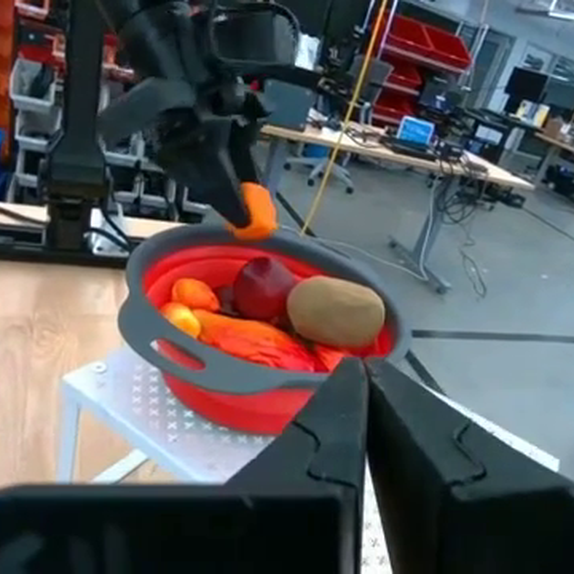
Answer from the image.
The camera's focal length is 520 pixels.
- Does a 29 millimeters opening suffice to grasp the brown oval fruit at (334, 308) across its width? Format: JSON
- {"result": false}
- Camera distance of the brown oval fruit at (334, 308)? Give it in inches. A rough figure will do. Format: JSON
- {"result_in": 14}
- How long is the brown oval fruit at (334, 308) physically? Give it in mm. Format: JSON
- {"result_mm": 68}
